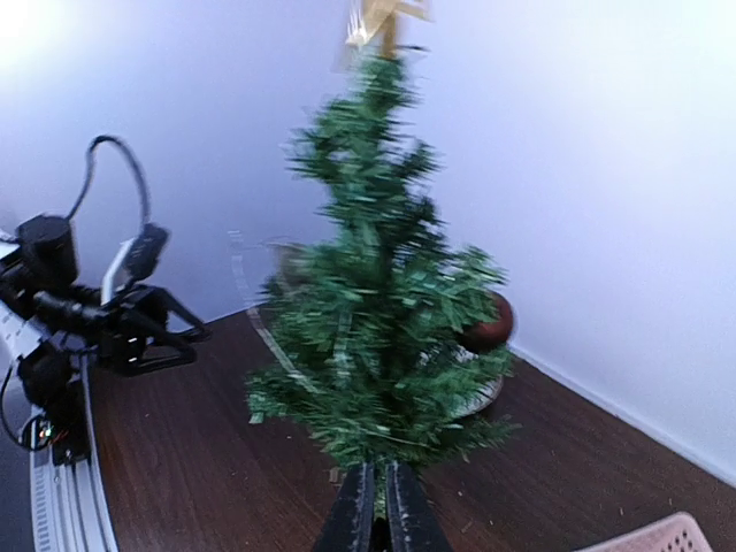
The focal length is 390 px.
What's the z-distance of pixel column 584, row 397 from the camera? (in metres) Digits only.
0.571
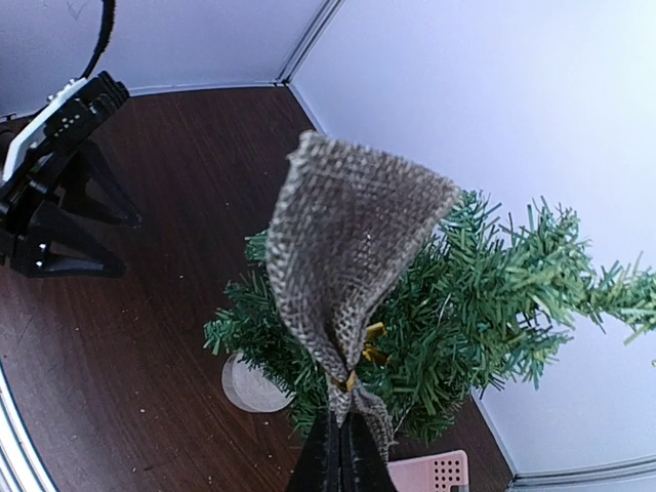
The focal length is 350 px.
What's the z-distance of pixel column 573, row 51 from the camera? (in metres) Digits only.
0.392
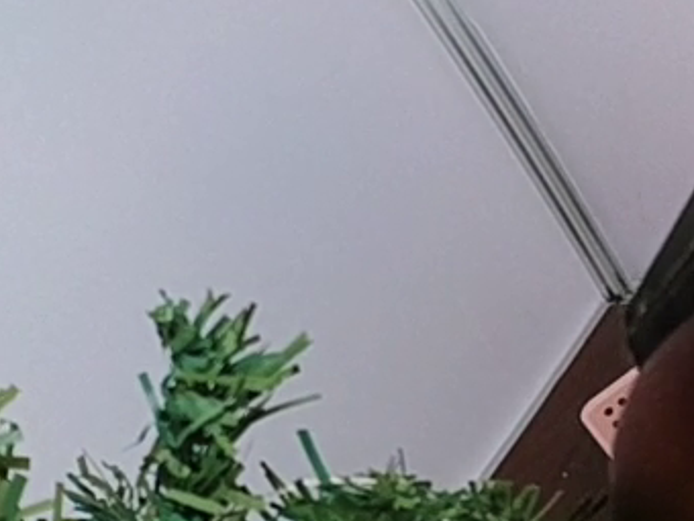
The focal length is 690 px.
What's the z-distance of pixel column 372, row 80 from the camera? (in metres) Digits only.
0.736
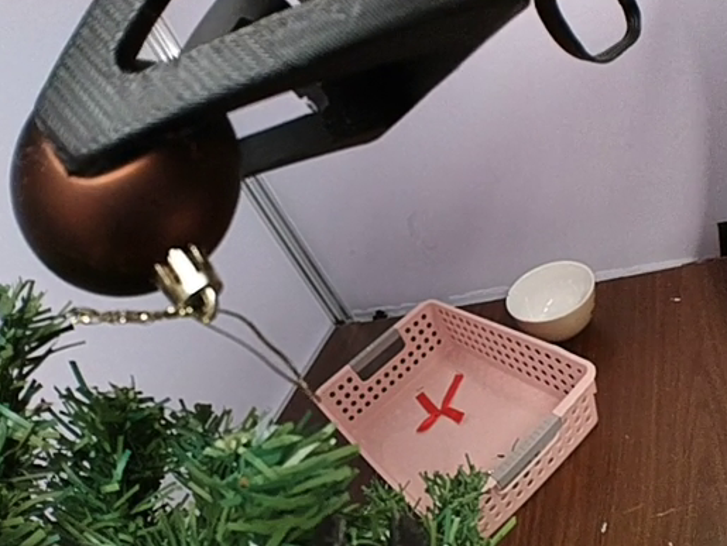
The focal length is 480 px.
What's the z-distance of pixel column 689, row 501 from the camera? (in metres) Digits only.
0.310
